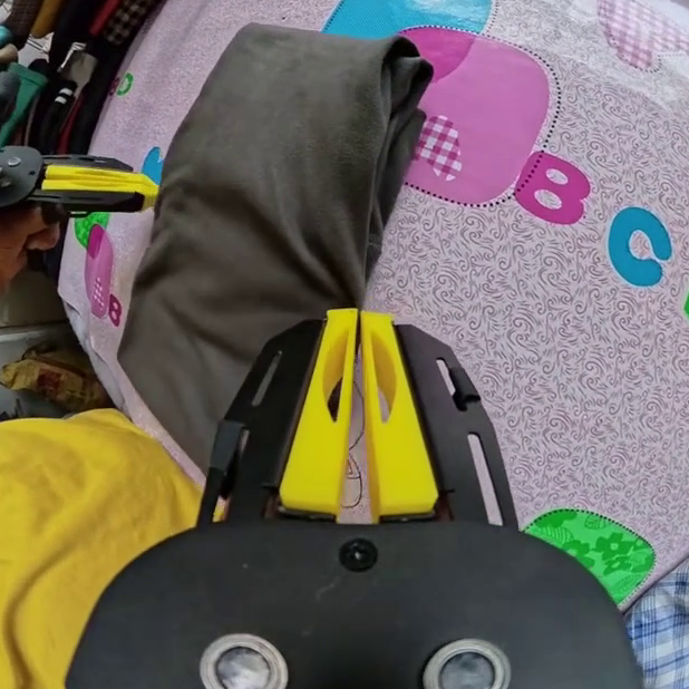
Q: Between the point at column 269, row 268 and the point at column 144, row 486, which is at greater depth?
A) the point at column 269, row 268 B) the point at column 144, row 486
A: B) the point at column 144, row 486
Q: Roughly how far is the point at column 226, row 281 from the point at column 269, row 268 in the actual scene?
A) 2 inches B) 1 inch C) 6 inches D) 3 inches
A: A) 2 inches
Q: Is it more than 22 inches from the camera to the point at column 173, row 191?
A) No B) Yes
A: A) No
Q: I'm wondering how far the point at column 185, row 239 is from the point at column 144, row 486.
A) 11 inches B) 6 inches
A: A) 11 inches
